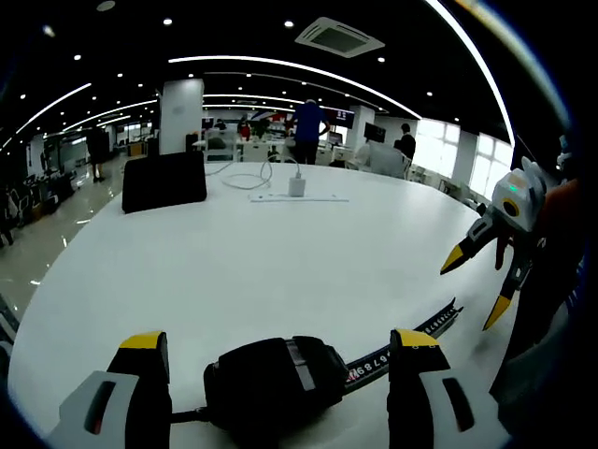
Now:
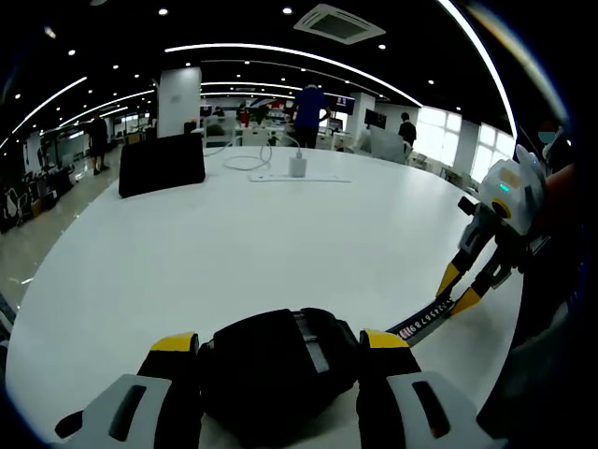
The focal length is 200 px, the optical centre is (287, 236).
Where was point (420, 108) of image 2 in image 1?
[418, 120]
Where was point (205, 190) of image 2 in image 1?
[206, 209]
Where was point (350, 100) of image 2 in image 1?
[350, 114]
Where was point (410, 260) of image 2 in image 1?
[404, 280]
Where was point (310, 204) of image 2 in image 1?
[308, 225]
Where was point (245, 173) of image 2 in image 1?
[245, 192]
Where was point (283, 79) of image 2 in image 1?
[284, 92]
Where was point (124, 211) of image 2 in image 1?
[126, 228]
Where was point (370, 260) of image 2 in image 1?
[364, 282]
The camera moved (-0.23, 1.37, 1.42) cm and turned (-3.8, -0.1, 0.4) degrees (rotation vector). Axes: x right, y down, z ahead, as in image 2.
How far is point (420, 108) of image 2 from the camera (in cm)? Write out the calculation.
In image 1: (418, 120)
Lens distortion: too large to triangulate
Depth by eye: about 409.5 cm
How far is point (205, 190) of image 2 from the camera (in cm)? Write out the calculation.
In image 1: (206, 209)
Lens distortion: too large to triangulate
Depth by eye: about 39.9 cm
